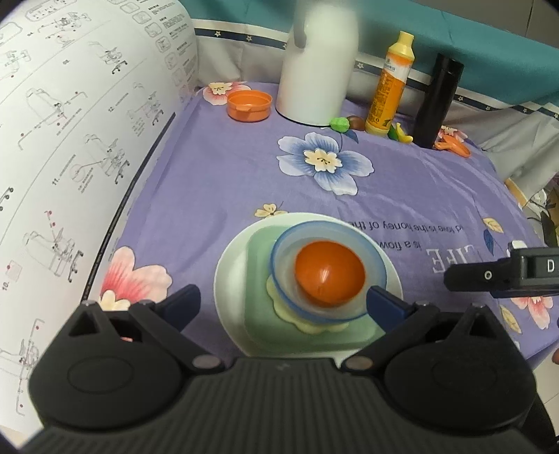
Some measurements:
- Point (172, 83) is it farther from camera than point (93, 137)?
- yes
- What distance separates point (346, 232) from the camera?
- 24.9 centimetres
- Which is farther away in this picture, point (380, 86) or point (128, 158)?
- point (380, 86)
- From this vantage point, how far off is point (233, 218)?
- 31.2 centimetres
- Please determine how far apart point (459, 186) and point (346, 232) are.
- 37.6 centimetres
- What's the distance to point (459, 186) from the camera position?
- 44.8 centimetres
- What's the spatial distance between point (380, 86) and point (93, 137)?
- 51.5 centimetres
